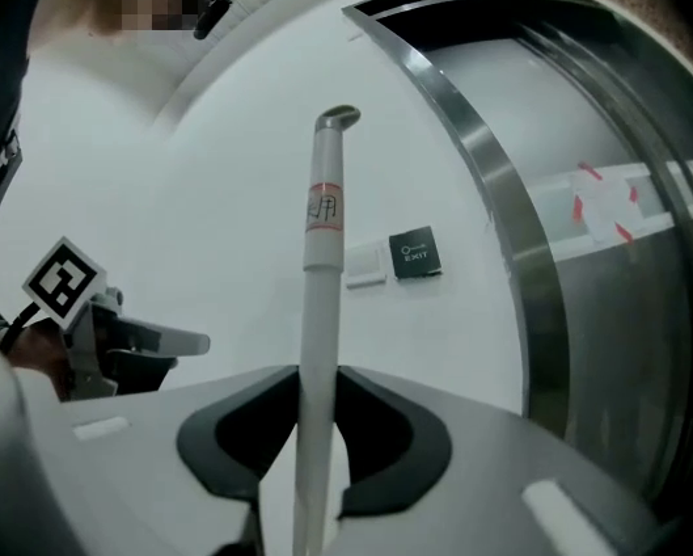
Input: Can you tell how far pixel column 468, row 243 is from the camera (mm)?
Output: 340mm.
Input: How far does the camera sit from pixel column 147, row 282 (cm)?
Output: 92.4cm.
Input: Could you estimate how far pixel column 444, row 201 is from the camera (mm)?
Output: 367mm.
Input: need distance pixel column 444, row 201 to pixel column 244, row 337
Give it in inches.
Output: 23.7in.
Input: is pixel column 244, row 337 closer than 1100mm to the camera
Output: Yep.
